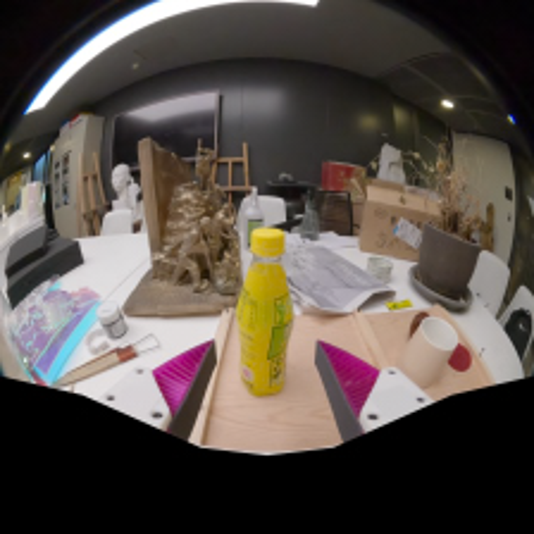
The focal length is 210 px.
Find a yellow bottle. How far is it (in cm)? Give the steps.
Position in the image: (265, 303)
Opposite edges: (237, 312), (292, 312)
Span in the image = 292 - 237 = 55 px
Actual span ≈ 5.5 cm
Depth = focal length × actual span / span in the image = 210 × 5.5 / 55 = 21.0 cm
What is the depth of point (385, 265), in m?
0.593
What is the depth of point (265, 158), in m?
2.154
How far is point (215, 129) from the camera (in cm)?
189.4
